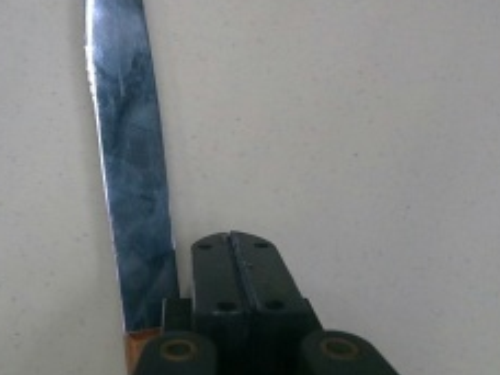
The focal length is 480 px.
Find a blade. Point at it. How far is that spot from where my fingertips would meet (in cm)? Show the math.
Where the fingertips would meet: pixel (231, 270), depth ≈ 11.4 cm
Blade: pixel (132, 183), depth ≈ 11.1 cm
Forward = object depth - fingertip depth = 11.1 - 11.4 = -0.3 cm
Right of the fingertips ≈ -2.3 cm
Down from the fingertips ≈ -2.1 cm
Total distance = √(forward² + right² + down²) = √((-0.3)² + (-2.3)² + (-2.1)²) = 3.1 cm
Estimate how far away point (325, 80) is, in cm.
13.1
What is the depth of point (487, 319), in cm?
13.0
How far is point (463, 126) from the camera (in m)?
0.138
